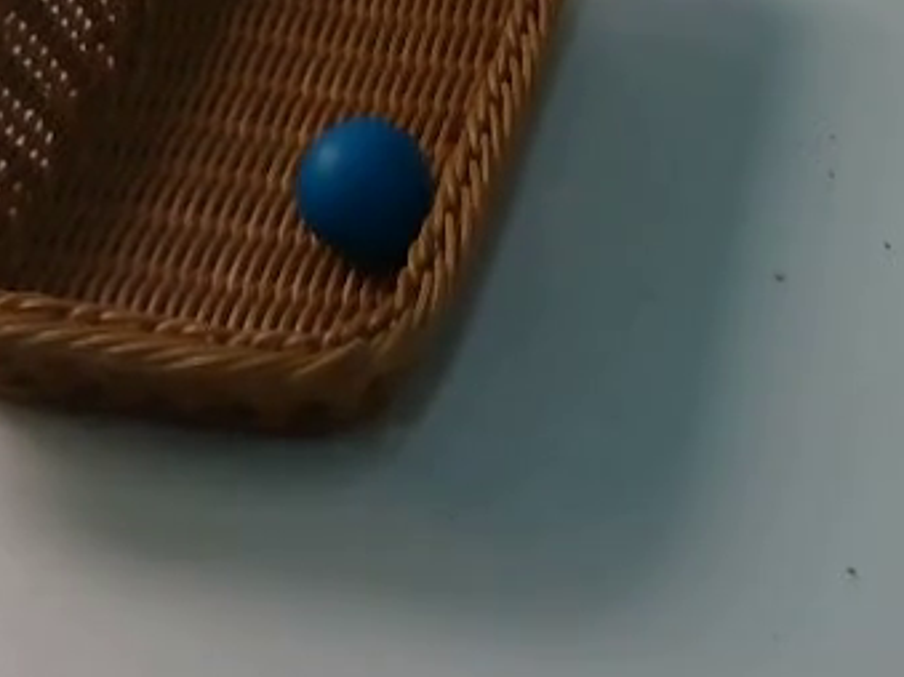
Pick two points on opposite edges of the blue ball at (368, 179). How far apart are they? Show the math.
Actual size ≈ 4.5 cm
Opposite edges: (334, 249), (396, 125)
Apparent size = sqrt((396 - 334)^2 + (249 - 125)^2) = 139 px
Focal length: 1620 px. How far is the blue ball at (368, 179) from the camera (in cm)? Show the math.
Distance from the camera = focal length * actual size / apparent size = 1620 * 4.5 / 139 = 52.4 cm
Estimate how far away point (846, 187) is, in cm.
58.1
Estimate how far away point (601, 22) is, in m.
0.646
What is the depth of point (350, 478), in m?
0.495
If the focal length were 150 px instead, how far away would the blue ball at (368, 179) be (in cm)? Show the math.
Distance from the camera = focal length * actual size / apparent size = 150 * 4.5 / 139 = 4.9 cm
